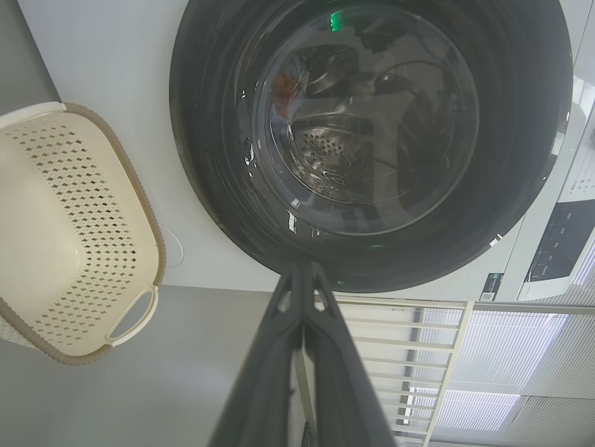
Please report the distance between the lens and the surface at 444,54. Approx. 31.2cm.
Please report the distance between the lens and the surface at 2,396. Approx. 37.3cm.
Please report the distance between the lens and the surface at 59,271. Approx. 46.0cm.
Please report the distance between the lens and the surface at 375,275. Approx. 43.2cm.
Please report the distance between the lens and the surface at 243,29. Approx. 30.5cm.
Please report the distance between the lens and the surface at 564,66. Approx. 24.9cm.
